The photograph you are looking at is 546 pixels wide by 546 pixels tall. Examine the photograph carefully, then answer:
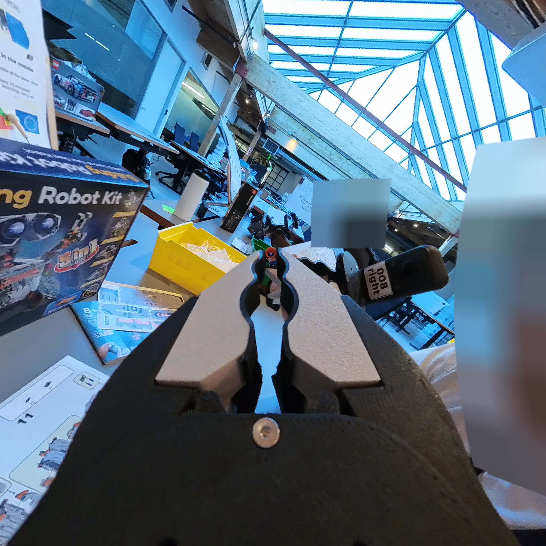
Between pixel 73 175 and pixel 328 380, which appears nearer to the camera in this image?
pixel 328 380

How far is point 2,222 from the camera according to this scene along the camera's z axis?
198 millimetres

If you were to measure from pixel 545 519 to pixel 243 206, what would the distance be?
1199 mm

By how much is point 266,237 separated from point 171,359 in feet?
4.372

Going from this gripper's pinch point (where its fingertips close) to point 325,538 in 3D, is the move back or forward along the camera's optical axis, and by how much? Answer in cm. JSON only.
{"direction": "back", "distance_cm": 11.5}

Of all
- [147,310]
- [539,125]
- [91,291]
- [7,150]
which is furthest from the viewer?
[539,125]

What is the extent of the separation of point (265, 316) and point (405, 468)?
2.226 feet

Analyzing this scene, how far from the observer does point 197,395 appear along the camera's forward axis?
62 mm

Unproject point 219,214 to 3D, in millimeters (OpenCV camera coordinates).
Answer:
(-330, -365, 1424)

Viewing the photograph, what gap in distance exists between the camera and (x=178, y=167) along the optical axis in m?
4.331

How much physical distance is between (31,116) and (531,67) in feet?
8.688

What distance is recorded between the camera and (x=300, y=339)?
0.077 meters

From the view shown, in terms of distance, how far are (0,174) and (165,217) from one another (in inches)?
28.61

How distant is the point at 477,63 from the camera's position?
4.246 m

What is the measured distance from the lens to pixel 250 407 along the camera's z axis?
0.371m

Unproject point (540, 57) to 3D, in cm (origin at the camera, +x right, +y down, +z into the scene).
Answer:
(169.0, -136.1, 144.9)

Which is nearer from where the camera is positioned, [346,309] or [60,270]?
[346,309]

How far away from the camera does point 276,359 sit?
0.565m

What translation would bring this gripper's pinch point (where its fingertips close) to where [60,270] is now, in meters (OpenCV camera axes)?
(-0.271, 0.012, 0.140)

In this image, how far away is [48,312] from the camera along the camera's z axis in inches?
12.86

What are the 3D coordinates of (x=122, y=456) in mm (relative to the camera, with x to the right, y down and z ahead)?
(-31, 38, 47)

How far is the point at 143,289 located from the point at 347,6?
6.820 metres

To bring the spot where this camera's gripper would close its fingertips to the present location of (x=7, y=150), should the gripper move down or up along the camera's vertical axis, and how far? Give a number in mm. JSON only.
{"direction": "up", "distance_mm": 92}

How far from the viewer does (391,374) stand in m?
0.066

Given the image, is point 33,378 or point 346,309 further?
point 33,378

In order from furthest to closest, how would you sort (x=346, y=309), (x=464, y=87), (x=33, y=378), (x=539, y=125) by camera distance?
(x=464, y=87) > (x=539, y=125) > (x=33, y=378) > (x=346, y=309)

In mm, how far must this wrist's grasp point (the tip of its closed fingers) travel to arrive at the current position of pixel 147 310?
396
